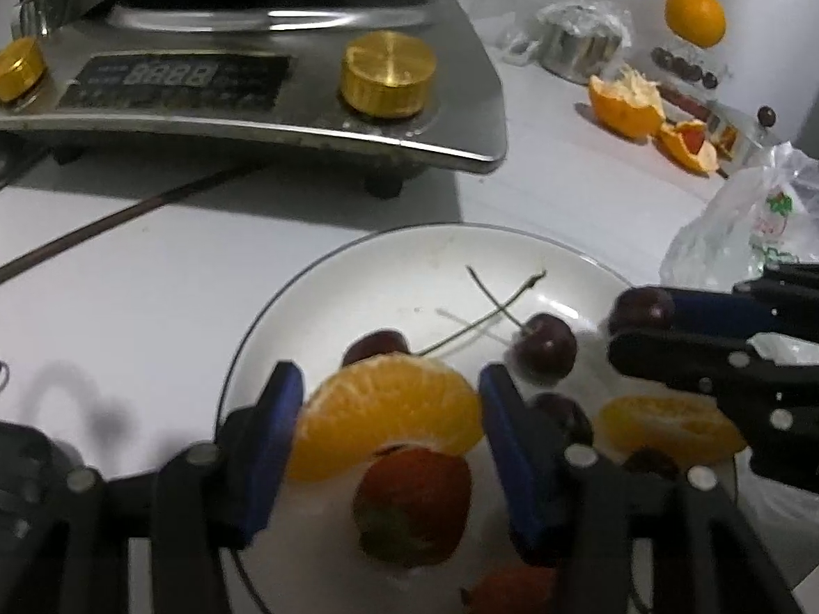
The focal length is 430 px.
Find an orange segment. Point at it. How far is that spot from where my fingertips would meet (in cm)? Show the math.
Where the fingertips would meet: at (386, 378), depth ≈ 13.1 cm
Orange segment: at (386, 415), depth ≈ 10.7 cm
Ahead = object depth - fingertip depth = 10.7 - 13.1 = -2.4 cm
Right of the fingertips ≈ 0.0 cm
Down from the fingertips ≈ 0.4 cm
Straight-line distance = sqrt(ahead^2 + right^2 + down^2) = sqrt((-2.4)^2 + 0.0^2 + 0.4^2) = 2.4 cm
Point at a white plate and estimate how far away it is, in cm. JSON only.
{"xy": [320, 297], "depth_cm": 14.9}
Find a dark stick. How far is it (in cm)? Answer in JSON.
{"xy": [103, 227], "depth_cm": 19.3}
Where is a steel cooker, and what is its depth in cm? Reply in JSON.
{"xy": [250, 95], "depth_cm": 17.3}
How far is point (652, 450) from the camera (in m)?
0.122
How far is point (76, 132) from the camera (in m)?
0.180
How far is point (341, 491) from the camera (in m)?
0.111
